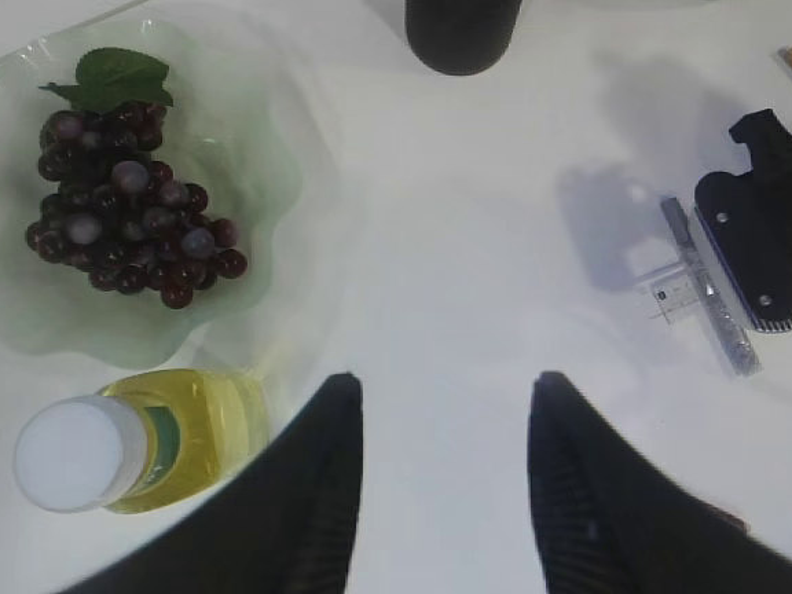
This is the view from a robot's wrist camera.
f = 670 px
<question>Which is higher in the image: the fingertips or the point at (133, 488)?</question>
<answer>the fingertips</answer>
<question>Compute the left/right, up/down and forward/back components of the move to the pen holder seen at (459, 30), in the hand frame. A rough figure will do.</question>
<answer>right by 0 inches, up by 2 inches, forward by 14 inches</answer>
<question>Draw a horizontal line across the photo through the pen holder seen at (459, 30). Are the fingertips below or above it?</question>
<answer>below</answer>
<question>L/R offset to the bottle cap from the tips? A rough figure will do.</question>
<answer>left by 5 inches</answer>
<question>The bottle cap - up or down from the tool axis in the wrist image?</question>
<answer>down</answer>
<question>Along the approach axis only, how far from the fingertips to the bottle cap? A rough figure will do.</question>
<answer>approximately 4 inches</answer>
